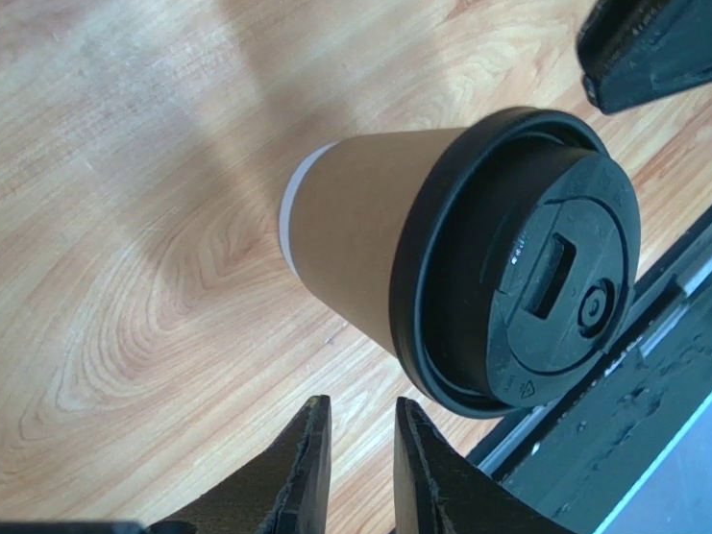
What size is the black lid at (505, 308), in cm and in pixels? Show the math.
Actual size ≈ 8.3 cm
Opposite edges: (481, 416), (550, 110)
Size in pixels = √((550 − 481)² + (416 − 110)²) = 314 px
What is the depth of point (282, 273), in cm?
23.7
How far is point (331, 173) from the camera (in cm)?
20.3
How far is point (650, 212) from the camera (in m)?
0.37
